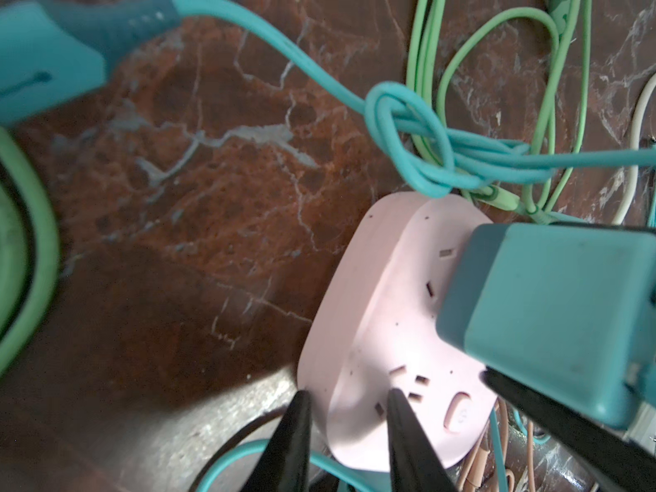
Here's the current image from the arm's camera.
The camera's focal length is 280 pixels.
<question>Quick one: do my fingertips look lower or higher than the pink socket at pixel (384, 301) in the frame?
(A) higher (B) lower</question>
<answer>(B) lower</answer>
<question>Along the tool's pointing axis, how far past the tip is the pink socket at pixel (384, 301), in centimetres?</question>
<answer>1.0 centimetres</answer>
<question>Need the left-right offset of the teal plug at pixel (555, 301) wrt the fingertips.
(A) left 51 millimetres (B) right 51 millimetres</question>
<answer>(B) right 51 millimetres</answer>
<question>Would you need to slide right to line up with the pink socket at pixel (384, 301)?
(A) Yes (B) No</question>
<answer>(A) Yes</answer>
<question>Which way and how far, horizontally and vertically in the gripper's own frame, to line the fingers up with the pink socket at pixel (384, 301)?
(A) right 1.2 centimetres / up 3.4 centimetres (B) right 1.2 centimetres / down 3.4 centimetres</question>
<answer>(A) right 1.2 centimetres / up 3.4 centimetres</answer>
